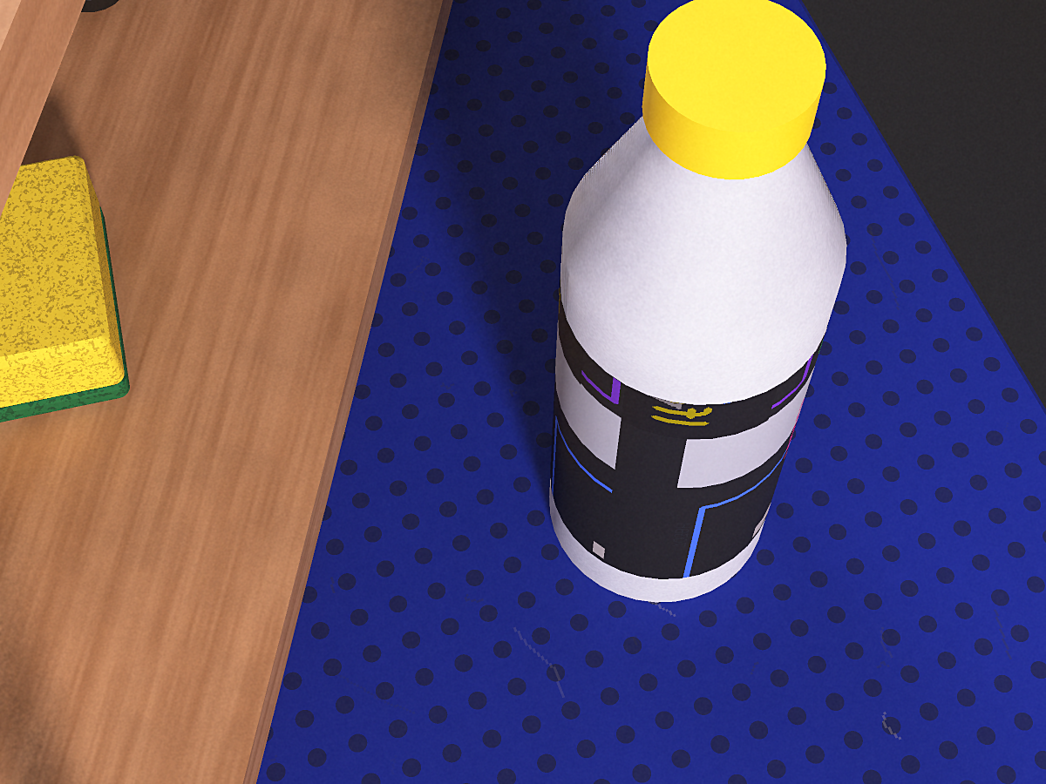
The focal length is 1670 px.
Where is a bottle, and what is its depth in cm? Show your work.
Location: (693, 305)
Edges: (560, 292), (832, 308)
Size in pixels = √((832 - 560)² + (308 - 292)²) = 272 px
True size ≈ 5.3 cm
Depth = focal length × true size / size in pixels = 1670 × 5.3 / 272 = 32.5 cm
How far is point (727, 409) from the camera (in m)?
0.33
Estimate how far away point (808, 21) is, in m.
0.51
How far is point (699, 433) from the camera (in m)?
0.34
